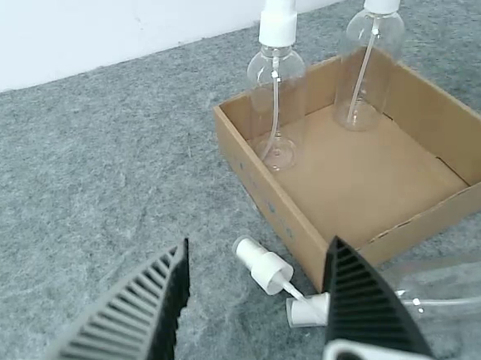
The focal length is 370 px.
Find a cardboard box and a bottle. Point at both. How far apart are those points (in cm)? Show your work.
Cardboard box: pixel (384, 187), depth: about 32.0 cm
Bottle: pixel (370, 81), depth: about 32.1 cm
Gap in the image plane: about 9.1 cm
Depth gap = 32.1 - 32.0 = 0.1 cm
Total distance = sqrt(gap in the image plane^2 + depth gap^2) = sqrt(9.1^2 + 0.1^2) = 9.1 cm
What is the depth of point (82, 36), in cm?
46.5
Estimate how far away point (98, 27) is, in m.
0.462
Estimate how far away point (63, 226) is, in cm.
32.9
